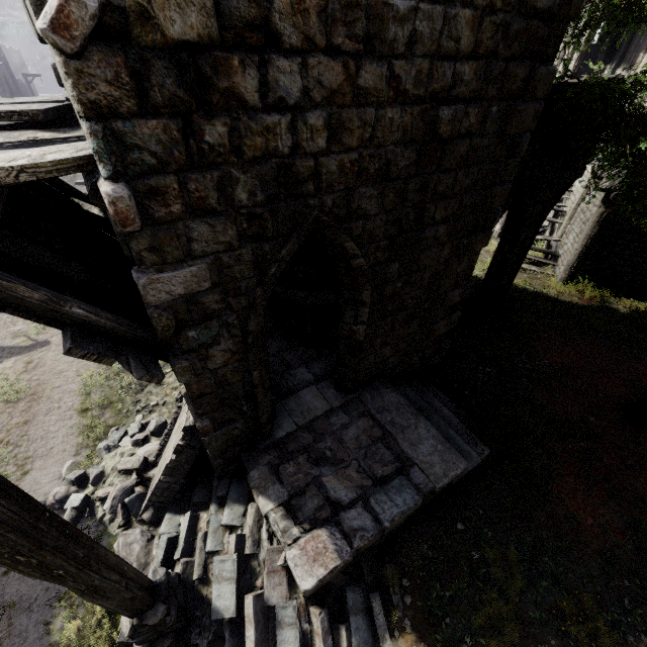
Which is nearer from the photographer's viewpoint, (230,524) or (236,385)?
(236,385)

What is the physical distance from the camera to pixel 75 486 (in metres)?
6.37

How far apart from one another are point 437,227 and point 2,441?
10.1 meters

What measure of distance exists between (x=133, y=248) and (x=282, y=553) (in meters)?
4.84

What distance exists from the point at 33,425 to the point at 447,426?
9.38 m

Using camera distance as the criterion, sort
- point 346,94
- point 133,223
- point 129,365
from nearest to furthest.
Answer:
1. point 133,223
2. point 346,94
3. point 129,365

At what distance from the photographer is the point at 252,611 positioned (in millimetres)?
4508

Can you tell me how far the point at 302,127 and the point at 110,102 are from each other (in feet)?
5.29

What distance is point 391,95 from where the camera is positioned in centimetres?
351

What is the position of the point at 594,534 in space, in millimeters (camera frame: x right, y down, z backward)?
(4939, 3836, -5887)

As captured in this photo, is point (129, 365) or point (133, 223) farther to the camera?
point (129, 365)

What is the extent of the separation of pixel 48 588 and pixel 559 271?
18130 millimetres

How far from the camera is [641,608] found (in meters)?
5.05

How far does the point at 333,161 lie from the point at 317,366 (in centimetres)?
489

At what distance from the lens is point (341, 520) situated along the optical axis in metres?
5.13

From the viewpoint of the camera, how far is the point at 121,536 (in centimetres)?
557

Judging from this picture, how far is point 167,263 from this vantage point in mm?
3199

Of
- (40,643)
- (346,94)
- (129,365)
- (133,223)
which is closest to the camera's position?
(133,223)

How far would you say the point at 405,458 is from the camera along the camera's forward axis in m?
5.94

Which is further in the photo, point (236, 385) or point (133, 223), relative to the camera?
point (236, 385)

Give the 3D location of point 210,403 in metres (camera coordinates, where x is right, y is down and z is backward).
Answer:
(-1.64, 1.17, -4.70)

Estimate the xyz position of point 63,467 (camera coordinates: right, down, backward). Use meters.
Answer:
(-5.38, 2.98, -6.68)

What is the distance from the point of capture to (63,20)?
197cm
